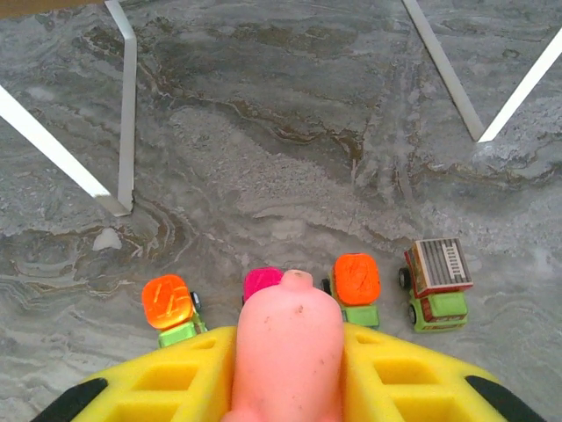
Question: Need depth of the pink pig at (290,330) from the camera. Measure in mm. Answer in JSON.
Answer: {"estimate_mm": 74}

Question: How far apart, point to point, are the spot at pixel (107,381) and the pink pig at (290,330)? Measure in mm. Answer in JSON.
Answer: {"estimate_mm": 36}

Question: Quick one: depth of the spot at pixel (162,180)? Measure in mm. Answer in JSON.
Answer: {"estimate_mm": 271}

